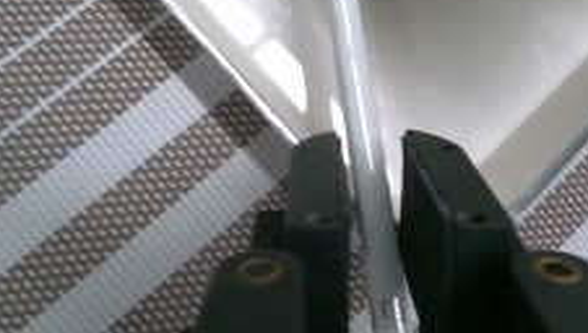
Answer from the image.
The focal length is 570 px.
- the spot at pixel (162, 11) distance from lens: 130 millimeters
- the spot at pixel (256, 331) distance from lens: 61 millimeters
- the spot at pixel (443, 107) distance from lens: 133 millimeters
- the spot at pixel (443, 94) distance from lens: 134 millimeters
